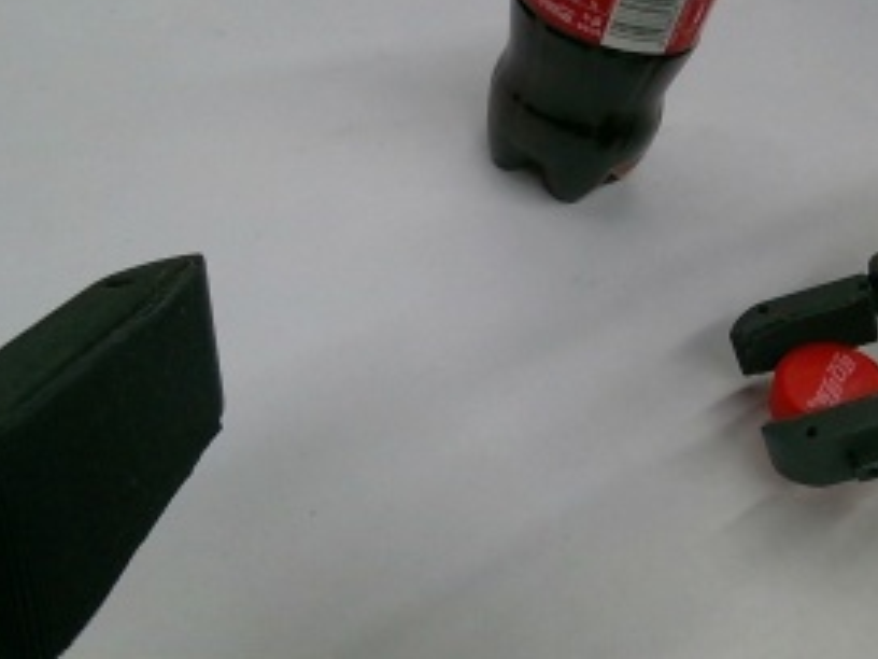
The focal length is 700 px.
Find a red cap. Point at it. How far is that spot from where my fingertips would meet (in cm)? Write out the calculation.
Where the fingertips would meet: at (572, 284), depth ≈ 11.2 cm
Red cap: at (831, 376), depth ≈ 19.0 cm
Forward = object depth − fingertip depth = 19.0 − 11.2 = 7.8 cm
Right of the fingertips ≈ 7.7 cm
Down from the fingertips ≈ 2.6 cm
Straight-line distance = √(forward² + right² + down²) = √(7.8² + 7.7² + 2.6²) = 11.3 cm
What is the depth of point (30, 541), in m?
0.061
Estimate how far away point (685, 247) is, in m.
0.255
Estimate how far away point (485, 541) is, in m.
0.172
